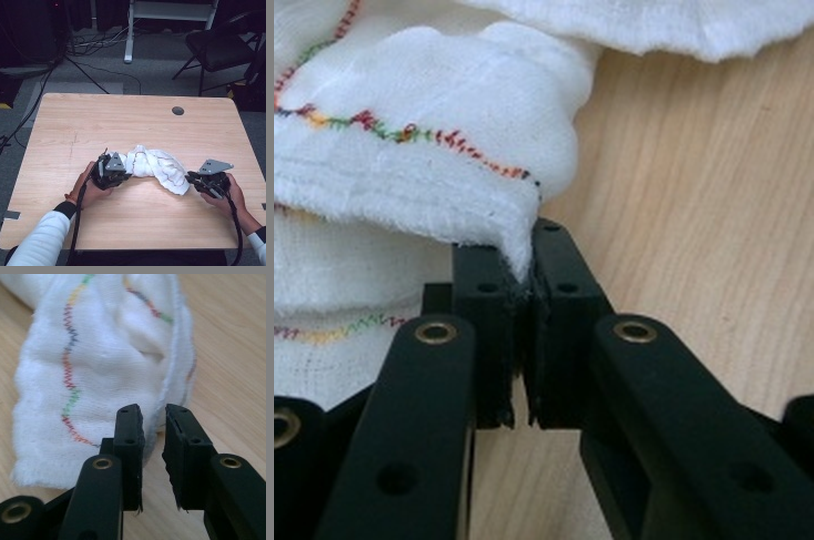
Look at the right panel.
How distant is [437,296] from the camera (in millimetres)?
93

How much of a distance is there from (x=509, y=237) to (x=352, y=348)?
47mm

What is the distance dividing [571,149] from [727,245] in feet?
0.177

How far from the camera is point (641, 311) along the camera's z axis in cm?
13.5

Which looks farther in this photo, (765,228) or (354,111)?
(765,228)

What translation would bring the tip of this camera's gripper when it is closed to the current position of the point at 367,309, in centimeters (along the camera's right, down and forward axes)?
(-3.2, 1.4, 0.8)

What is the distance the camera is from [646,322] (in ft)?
0.268

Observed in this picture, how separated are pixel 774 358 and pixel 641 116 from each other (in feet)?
0.286

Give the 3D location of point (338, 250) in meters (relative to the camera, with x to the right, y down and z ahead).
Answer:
(-0.050, -0.005, 0.113)

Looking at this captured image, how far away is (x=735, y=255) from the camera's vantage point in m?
0.146

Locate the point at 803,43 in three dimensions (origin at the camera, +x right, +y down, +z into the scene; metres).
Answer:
(0.094, -0.083, 0.194)

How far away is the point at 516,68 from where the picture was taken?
0.411 ft

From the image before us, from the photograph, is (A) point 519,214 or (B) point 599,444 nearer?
(B) point 599,444

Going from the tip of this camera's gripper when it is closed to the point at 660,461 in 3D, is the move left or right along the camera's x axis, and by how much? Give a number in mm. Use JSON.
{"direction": "right", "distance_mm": 24}

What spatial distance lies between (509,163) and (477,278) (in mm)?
36

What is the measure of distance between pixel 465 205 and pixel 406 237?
1.07 inches

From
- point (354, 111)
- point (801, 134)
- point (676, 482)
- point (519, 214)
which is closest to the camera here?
point (676, 482)

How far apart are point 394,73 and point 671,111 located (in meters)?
0.094

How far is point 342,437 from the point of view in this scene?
0.063 metres

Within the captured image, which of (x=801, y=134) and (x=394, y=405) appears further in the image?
(x=801, y=134)

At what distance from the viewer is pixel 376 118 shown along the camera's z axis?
11.9cm

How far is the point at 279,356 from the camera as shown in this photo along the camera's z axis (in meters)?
0.107

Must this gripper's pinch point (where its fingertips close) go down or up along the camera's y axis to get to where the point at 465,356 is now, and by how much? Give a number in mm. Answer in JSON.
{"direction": "down", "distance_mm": 17}

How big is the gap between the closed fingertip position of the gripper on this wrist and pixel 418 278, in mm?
23

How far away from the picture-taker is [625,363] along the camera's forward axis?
0.071 metres

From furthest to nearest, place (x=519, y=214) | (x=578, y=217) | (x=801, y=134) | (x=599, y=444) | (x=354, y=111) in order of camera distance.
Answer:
(x=801, y=134)
(x=578, y=217)
(x=354, y=111)
(x=519, y=214)
(x=599, y=444)

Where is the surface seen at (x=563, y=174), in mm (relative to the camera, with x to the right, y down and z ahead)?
(4, -24, 125)
